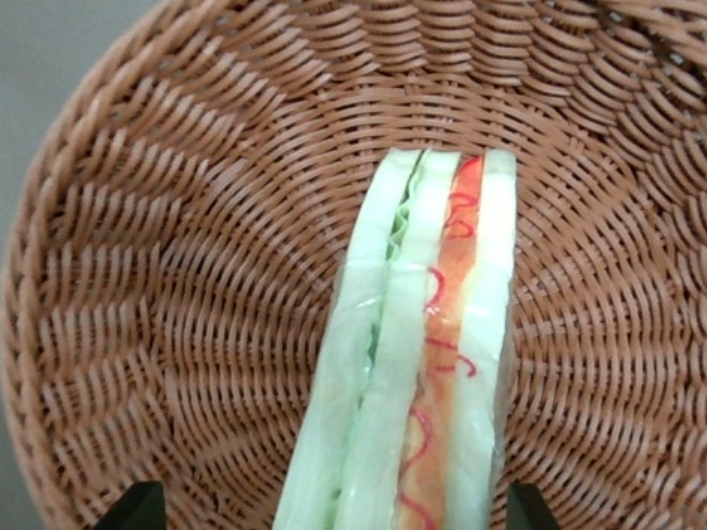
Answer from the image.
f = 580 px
Given 100 millimetres, is the wicker basket at (97, 315) nearer the camera than that?
Answer: no
delta depth pixel (187, 353) vs pixel (450, 506)?
Answer: approximately 119 millimetres
camera distance: pixel (63, 15) less than pixel (691, 102)?
Answer: no
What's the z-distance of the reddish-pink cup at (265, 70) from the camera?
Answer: reddish-pink cup not visible
What's the depth to the sandwich at (410, 405)?
Answer: approximately 141 millimetres
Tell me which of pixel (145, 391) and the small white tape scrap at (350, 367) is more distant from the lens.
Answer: no small white tape scrap in this image
